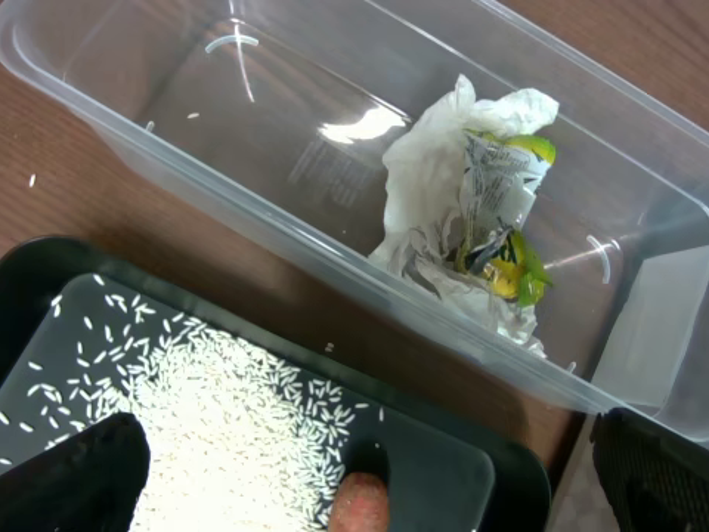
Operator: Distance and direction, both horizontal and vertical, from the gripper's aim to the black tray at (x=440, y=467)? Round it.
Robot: 2 inches right and 5 inches down, roughly.
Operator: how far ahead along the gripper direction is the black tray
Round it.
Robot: Estimated 4 inches.
